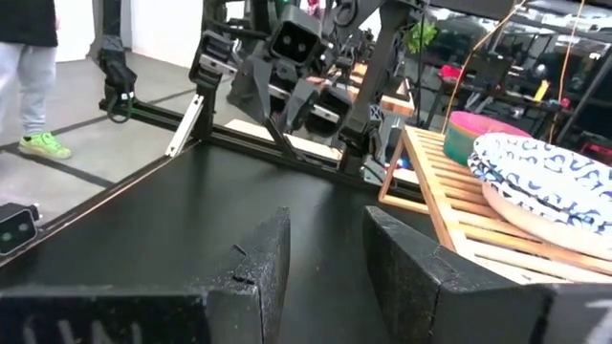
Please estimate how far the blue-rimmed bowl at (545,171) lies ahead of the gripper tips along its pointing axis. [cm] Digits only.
27.9
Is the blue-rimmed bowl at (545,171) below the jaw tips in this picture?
no
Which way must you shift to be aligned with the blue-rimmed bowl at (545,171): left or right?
right
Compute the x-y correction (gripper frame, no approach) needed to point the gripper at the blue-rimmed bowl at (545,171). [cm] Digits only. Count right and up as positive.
[30.2, -8.4]
